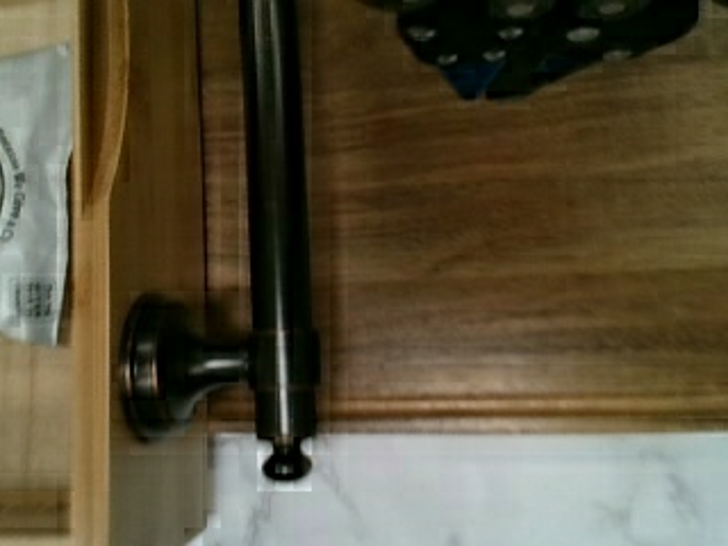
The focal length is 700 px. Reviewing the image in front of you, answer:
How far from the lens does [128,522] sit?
0.727ft

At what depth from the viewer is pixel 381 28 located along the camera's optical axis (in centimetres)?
31.9

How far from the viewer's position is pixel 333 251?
30.9 cm

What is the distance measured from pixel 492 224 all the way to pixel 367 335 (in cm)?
7.2

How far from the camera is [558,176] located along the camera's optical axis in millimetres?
302

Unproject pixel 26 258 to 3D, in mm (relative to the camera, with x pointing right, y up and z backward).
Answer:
(-138, 6, -284)

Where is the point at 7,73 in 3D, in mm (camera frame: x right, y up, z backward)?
(-153, 85, -298)

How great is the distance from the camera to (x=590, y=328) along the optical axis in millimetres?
293

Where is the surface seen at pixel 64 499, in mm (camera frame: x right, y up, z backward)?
(-120, -91, -280)

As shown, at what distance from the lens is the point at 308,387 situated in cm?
23.5

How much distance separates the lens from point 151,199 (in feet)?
0.836

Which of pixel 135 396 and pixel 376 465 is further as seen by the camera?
pixel 376 465

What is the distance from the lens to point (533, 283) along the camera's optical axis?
0.297 m

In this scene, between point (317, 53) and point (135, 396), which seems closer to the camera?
point (135, 396)

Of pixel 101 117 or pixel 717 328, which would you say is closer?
pixel 101 117

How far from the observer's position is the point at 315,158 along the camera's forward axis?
1.035 ft

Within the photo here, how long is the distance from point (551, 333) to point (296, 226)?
0.121 m

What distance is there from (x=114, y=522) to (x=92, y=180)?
106 millimetres

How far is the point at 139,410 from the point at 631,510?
0.651ft

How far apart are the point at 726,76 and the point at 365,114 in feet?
0.503

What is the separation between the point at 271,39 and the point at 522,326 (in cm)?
15.2
